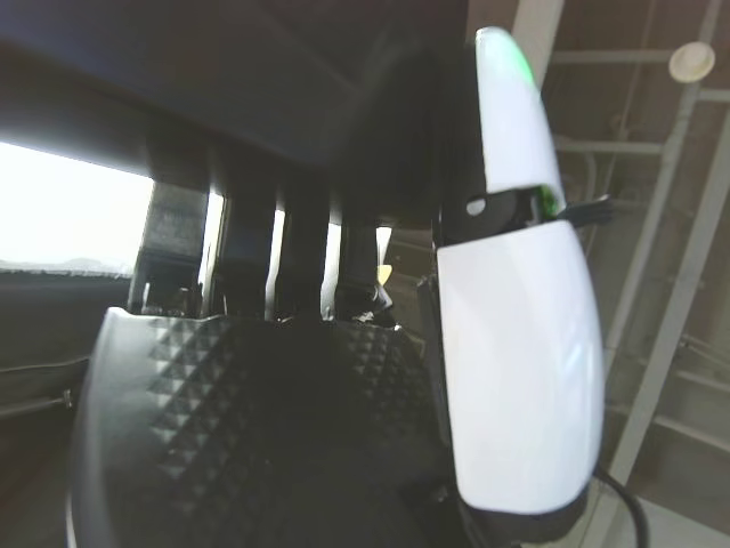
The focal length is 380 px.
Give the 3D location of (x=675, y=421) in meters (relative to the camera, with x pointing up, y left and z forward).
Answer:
(-0.724, -1.795, 2.226)

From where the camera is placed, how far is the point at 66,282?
0.380 meters

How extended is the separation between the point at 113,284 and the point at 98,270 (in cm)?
2.7

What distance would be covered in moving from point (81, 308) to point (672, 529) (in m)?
3.227

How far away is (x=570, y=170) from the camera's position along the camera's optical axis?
235.6 centimetres

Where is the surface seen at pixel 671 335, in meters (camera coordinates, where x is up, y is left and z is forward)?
(-0.190, -1.656, 2.096)

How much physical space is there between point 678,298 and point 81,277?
101.37 inches

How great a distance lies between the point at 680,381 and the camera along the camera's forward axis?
86.35 inches

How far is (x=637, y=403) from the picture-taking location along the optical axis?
222.0 centimetres

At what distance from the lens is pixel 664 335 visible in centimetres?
210.8

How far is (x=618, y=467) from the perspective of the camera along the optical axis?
2319 millimetres

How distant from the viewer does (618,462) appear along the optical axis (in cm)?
231.7

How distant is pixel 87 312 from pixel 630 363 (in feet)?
8.484

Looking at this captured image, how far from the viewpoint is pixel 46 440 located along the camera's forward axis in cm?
46.6

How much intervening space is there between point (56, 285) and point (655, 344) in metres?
2.612

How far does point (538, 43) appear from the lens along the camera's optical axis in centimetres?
171.8

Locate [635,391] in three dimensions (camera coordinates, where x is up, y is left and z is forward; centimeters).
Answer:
(-53.1, -153.4, 221.7)
